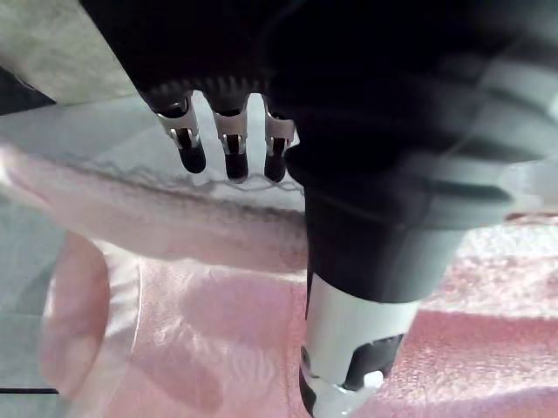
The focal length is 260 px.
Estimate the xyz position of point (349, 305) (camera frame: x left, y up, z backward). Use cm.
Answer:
(-1.6, -2.4, -7.1)

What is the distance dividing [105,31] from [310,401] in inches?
4.92

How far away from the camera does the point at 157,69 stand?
2.92 inches

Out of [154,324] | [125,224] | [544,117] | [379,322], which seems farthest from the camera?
[154,324]

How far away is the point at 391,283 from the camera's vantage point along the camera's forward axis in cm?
6.6

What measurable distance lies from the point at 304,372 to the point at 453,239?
64mm

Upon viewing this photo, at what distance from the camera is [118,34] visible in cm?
6.5

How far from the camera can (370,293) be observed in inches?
2.70

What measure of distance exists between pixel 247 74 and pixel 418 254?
0.201 ft

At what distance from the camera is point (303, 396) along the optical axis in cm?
9.5

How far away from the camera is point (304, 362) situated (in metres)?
0.09

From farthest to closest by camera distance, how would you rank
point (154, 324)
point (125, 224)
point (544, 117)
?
point (154, 324), point (125, 224), point (544, 117)

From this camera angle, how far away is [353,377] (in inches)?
3.17

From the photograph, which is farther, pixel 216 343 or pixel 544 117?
pixel 216 343

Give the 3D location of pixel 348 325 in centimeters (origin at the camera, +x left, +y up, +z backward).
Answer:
(-1.7, -3.0, -7.4)

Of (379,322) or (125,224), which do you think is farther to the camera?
(125,224)

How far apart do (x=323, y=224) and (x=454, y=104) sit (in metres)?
0.04

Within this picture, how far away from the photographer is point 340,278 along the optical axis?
0.230ft

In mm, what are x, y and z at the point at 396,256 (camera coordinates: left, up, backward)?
(-25, -9, -62)

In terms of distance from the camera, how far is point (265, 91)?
0.07 metres

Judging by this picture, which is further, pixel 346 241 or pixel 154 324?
pixel 154 324

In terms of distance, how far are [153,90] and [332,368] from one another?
105 mm

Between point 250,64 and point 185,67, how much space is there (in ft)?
0.07
